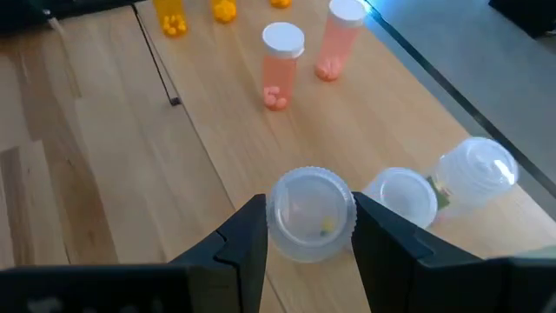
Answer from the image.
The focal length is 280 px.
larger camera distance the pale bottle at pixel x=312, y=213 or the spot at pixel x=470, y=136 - the spot at pixel x=470, y=136
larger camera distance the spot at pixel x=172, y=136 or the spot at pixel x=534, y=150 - the spot at pixel x=534, y=150
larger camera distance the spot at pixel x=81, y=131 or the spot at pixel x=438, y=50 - the spot at pixel x=438, y=50
